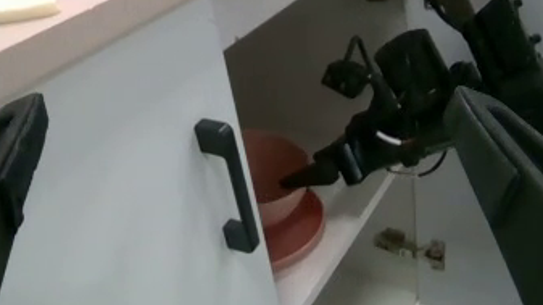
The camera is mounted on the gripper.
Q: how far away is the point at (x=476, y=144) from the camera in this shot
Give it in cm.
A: Roughly 12.2cm.
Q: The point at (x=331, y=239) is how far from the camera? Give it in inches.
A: 24.1in from the camera.
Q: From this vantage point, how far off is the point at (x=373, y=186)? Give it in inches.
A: I'd estimate 27.3in.
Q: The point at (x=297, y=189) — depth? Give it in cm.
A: Approximately 61.5cm.
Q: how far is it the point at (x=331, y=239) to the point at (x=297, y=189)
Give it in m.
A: Close to 0.067m.
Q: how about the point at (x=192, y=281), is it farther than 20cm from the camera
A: Yes.
